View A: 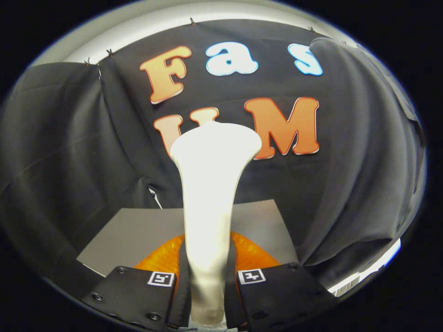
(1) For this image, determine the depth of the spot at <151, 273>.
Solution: 5.6 centimetres
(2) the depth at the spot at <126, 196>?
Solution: 77.1 centimetres
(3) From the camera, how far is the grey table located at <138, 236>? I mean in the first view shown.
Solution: 33.0 centimetres
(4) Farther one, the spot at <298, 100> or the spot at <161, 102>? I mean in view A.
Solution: the spot at <161, 102>
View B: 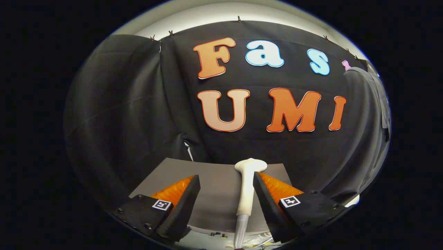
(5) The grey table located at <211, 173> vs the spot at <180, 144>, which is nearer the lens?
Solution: the grey table located at <211, 173>
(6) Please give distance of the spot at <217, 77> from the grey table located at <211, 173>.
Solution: 67.5 centimetres
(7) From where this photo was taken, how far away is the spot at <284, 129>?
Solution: 67.7 centimetres
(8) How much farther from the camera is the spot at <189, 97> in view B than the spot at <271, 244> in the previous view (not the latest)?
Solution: 57.3 centimetres
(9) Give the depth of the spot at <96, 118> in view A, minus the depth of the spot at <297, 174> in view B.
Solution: -13.4 centimetres
